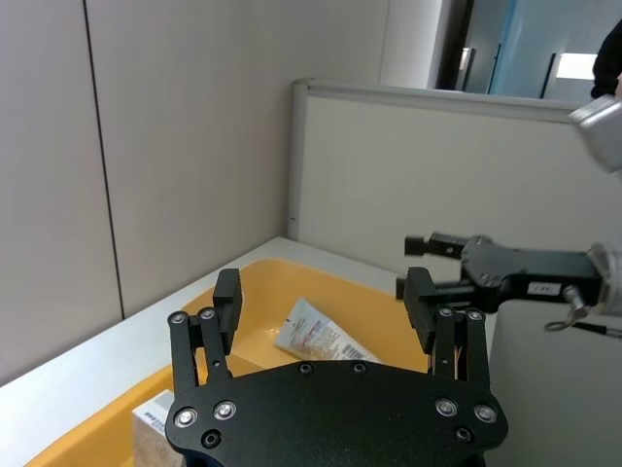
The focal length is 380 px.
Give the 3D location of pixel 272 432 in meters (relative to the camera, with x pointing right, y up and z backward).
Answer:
(-0.010, -0.052, -0.100)

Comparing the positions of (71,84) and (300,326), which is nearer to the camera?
(71,84)

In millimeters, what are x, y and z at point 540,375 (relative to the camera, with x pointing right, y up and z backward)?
(468, -285, -769)

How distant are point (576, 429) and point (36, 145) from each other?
102.4 centimetres

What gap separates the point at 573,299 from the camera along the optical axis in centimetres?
27.5

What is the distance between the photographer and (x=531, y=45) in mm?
2422

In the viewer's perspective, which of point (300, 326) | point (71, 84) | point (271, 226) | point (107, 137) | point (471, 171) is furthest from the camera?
point (271, 226)

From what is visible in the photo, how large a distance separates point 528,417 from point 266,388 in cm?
90.6

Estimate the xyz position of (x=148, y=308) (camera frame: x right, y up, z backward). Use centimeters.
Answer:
(-26.4, -12.1, -62.1)

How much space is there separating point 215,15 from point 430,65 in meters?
1.265

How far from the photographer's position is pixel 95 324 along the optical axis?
543mm

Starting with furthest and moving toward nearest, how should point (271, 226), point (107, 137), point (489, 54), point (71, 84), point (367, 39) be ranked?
point (489, 54) → point (367, 39) → point (271, 226) → point (107, 137) → point (71, 84)

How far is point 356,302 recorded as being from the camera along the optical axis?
1.712 feet

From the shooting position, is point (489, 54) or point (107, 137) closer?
point (107, 137)

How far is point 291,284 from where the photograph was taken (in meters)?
0.558

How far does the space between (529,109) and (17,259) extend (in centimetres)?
75.1

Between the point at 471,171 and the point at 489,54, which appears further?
the point at 489,54

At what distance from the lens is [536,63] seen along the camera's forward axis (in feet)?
7.986

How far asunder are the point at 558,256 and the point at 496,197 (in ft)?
1.414

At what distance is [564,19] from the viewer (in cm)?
232.0

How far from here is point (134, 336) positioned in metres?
0.551

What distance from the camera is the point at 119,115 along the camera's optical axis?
0.478 m

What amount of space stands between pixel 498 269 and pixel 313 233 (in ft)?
2.148
